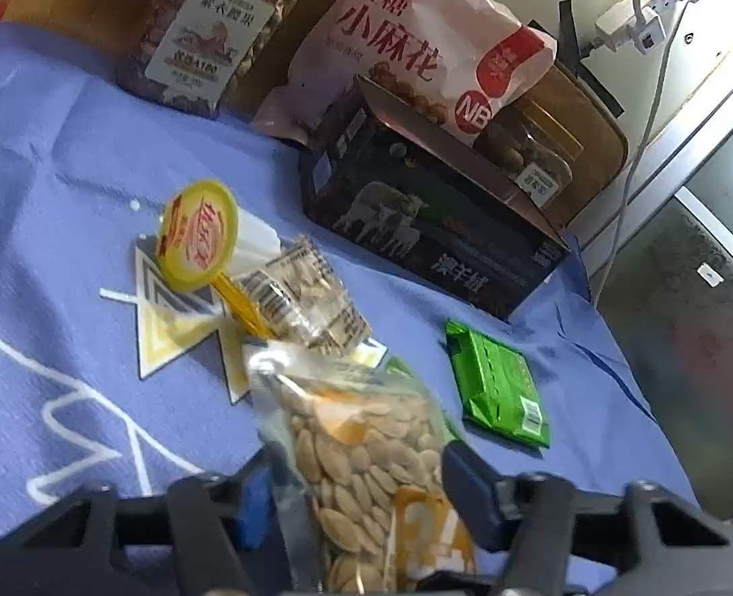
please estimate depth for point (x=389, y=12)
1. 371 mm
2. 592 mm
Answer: 1
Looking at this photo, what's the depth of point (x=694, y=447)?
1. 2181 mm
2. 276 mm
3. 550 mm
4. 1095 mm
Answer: 3
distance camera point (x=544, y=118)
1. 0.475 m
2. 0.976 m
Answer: 1
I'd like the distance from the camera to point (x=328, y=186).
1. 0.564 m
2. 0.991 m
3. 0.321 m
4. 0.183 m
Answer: 3
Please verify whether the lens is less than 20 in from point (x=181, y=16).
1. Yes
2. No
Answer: 1
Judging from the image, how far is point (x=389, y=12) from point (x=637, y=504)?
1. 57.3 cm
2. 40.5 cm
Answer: 2
